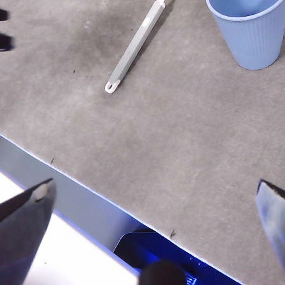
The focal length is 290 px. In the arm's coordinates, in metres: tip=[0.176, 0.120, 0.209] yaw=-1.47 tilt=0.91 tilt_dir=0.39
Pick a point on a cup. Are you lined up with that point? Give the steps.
Cup: pixel (252, 22)
Going straight down, the gripper lands at: (222, 240)
Gap right in the image ≈ 0.061 m
Gap up in the image ≈ 0.178 m
Image right, in the arm's axes = (cos(yaw), sin(yaw)) = (cos(-1.47), sin(-1.47)) = (0.101, -0.995)
Image up, in the arm's axes = (-sin(yaw), cos(yaw)) = (0.995, 0.101)
Move = gap right × image right + gap up × image up = 0.061 × (0.101, -0.995) + 0.178 × (0.995, 0.101) = (0.183, -0.043) m
Target = tip + move = (0.176, 0.120) + (0.183, -0.043) = (0.359, 0.077) m
Length of the move = √(0.183² + (-0.043)²) = 0.188 m
Lined up (within 0.02 m)? 0.188 ≥ 0.02, so no
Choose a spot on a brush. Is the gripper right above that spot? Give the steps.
Brush: pixel (137, 45)
Going straight down, the gripper lands at: (222, 240)
Gap right in the image ≈ -0.100 m
Gap up in the image ≈ 0.285 m
Image right, in the arm's axes = (cos(yaw), sin(yaw)) = (cos(-1.47), sin(-1.47)) = (0.101, -0.995)
Image up, in the arm's axes = (-sin(yaw), cos(yaw)) = (0.995, 0.101)
Move = gap right × image right + gap up × image up = -0.100 × (0.101, -0.995) + 0.285 × (0.995, 0.101) = (0.273, 0.128) m
Target = tip + move = (0.176, 0.120) + (0.273, 0.128) = (0.449, 0.248) m
Length of the move = √(0.273² + 0.128²) = 0.302 m
Lined up (within 0.02 m)? 0.302 ≥ 0.02, so no
